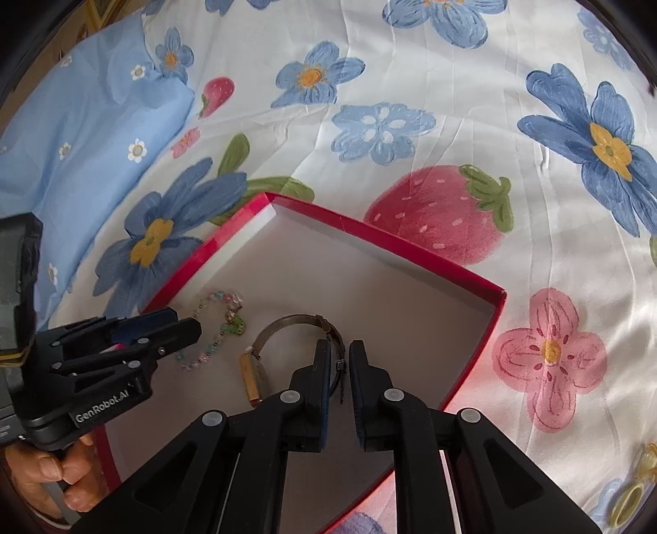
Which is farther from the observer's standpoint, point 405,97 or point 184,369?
point 405,97

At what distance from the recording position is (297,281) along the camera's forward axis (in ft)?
0.578

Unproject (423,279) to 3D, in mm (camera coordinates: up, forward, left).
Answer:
(1, 143, -53)

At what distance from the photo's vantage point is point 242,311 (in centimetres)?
17.7

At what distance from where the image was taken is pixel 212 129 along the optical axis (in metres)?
0.347

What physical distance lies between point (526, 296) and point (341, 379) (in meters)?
0.120

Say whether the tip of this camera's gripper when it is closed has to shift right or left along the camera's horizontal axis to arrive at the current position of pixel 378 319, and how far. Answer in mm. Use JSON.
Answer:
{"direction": "right", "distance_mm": 25}

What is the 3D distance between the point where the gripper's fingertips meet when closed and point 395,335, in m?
0.034

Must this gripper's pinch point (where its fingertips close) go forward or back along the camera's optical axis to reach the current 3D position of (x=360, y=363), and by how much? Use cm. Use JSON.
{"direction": "back", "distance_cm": 3.0}

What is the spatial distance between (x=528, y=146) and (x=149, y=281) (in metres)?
0.422

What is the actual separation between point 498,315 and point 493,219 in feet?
0.286

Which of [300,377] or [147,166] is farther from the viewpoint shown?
[147,166]

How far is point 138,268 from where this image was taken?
0.805 ft

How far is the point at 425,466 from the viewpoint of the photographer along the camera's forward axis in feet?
0.153

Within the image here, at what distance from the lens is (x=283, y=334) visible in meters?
0.153

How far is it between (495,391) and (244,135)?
0.389 metres

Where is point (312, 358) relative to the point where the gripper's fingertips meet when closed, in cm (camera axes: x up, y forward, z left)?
(-0.8, 1.2, 1.3)

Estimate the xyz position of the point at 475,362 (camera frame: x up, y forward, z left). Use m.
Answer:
(-0.034, 0.090, -0.060)

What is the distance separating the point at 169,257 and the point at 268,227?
0.120 metres

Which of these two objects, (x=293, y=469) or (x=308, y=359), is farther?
(x=308, y=359)

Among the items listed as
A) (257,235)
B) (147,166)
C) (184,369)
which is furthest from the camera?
(147,166)

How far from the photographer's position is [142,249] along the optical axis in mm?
263

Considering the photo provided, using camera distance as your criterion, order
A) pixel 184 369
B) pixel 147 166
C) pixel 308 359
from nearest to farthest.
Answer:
pixel 308 359, pixel 184 369, pixel 147 166

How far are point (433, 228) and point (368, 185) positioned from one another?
8.1cm

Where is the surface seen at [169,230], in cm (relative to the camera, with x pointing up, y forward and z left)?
(6.3, 25.9, 20.0)

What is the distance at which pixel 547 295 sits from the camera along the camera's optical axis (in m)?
0.114

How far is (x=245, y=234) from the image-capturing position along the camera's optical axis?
22.0 cm
